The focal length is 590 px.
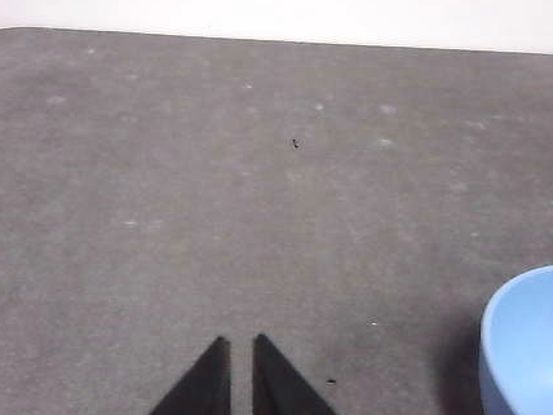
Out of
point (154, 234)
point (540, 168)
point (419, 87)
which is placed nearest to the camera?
point (154, 234)

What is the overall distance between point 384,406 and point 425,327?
0.060m

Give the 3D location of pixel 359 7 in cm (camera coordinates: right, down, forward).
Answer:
(9.6, -23.3, 69.3)

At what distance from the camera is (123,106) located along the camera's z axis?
0.513 metres

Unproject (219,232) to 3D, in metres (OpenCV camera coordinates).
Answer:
(-0.036, 0.015, 0.365)

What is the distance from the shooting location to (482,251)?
0.372 metres

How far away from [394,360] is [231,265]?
0.104 metres

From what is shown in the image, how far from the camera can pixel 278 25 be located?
698 millimetres

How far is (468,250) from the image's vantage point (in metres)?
0.372

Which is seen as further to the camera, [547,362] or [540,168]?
[540,168]

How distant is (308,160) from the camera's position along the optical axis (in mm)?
454

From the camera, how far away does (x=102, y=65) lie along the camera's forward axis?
1.964 ft

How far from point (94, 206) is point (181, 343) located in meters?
0.136

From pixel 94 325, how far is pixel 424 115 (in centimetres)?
37.1

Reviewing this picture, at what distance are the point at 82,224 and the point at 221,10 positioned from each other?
407 millimetres

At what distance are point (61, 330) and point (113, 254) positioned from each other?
0.064 m

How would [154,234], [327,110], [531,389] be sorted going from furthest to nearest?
[327,110], [154,234], [531,389]

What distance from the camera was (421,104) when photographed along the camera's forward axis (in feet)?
1.873

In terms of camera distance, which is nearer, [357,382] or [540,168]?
[357,382]

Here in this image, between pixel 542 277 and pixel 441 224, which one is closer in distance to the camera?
pixel 542 277

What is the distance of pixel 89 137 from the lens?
45.9 centimetres

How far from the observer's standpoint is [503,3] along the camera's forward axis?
27.75 inches

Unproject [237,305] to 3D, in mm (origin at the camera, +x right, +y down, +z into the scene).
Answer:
(-21, 52, 310)
